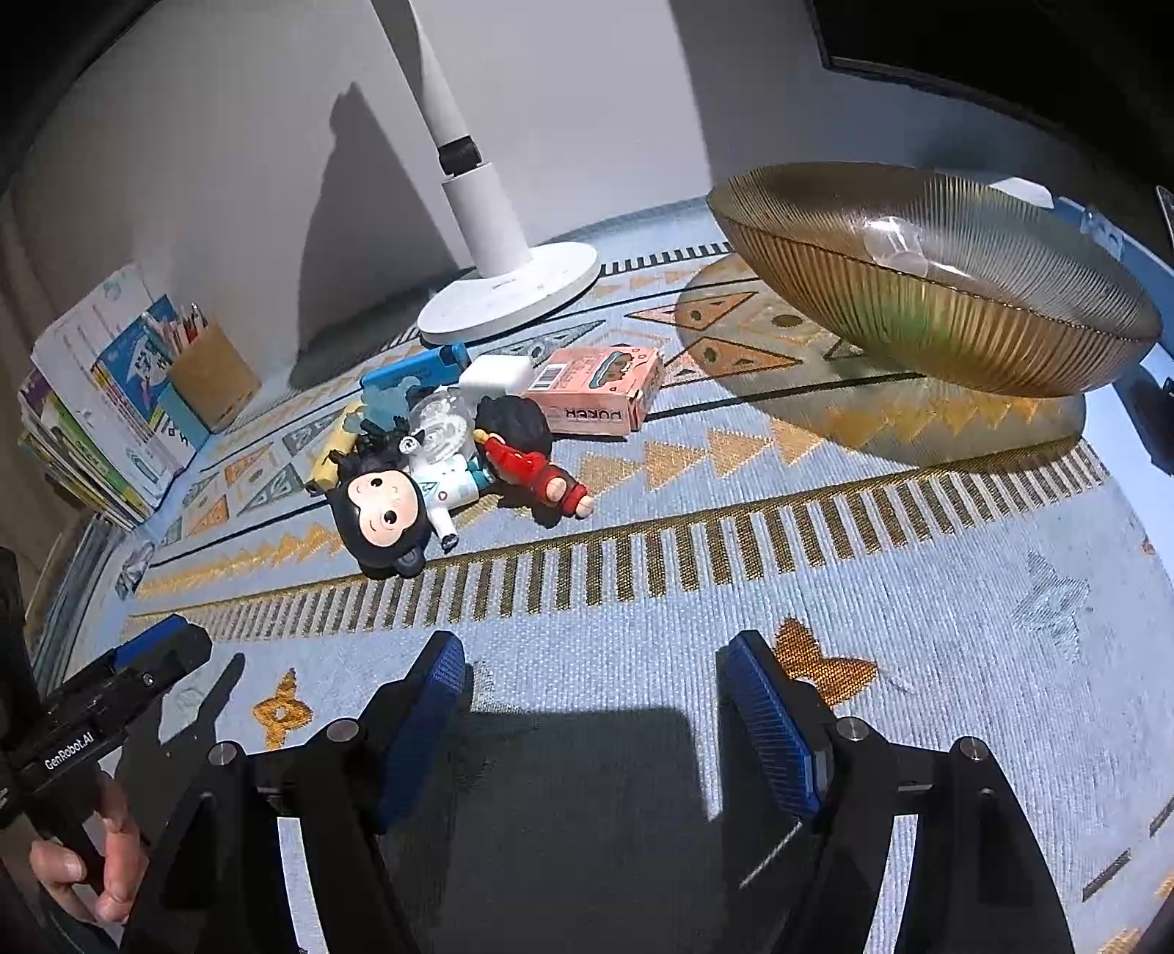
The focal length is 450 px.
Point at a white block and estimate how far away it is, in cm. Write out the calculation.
Location: (494, 373)
Edge pixels: (457, 385), (535, 367)
Span in the image = sqrt((535 - 457)^2 + (385 - 367)^2) = 80 px
Physical span: about 3.8 cm
Distance = focal length * physical span / span in the image = 450 * 3.8 / 80 = 21.4 cm
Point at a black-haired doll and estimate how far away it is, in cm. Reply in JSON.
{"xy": [382, 514], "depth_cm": 15.9}
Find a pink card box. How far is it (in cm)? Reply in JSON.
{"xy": [599, 389], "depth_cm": 18.1}
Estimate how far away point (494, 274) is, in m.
0.337
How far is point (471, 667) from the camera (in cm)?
14.1
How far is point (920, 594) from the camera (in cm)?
11.1
